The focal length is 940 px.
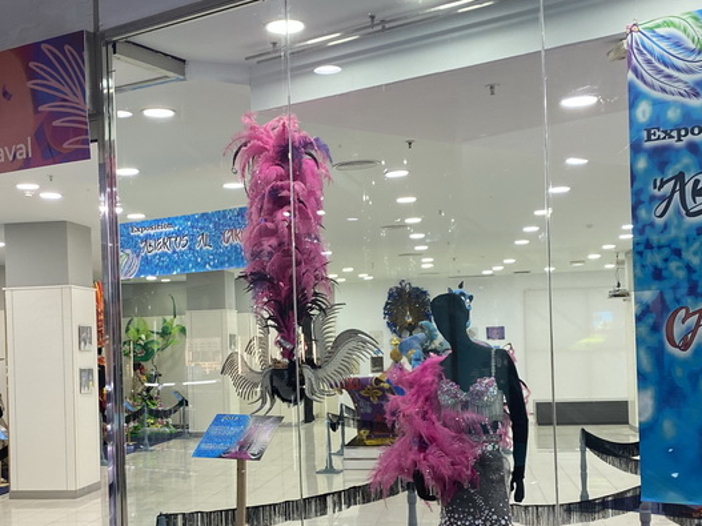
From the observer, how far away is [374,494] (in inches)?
152

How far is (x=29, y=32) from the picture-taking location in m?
4.65

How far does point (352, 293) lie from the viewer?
388cm

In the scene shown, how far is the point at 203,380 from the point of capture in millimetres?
4186

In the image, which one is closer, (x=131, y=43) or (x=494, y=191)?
(x=494, y=191)

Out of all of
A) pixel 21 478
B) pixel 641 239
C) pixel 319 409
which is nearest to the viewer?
pixel 641 239

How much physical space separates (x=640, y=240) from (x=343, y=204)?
117cm

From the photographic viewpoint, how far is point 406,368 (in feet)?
12.5

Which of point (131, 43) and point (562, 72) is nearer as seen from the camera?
point (562, 72)

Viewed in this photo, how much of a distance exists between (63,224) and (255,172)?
6745 mm

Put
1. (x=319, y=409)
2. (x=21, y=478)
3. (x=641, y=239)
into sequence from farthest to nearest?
1. (x=21, y=478)
2. (x=319, y=409)
3. (x=641, y=239)

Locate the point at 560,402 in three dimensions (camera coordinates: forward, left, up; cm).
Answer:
(347, -75, -51)

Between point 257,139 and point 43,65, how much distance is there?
125cm

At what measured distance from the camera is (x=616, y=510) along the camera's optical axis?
134 inches

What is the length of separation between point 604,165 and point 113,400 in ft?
7.85

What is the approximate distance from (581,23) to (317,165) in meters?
1.16

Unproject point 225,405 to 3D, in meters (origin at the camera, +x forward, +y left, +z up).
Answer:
(4.11, 0.56, -0.63)

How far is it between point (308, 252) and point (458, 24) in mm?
1073

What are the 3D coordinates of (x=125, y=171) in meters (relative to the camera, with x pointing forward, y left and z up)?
(4.37, 1.06, 0.43)

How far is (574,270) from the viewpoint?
3.39 meters

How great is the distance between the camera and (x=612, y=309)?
132 inches

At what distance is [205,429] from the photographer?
4.15 meters
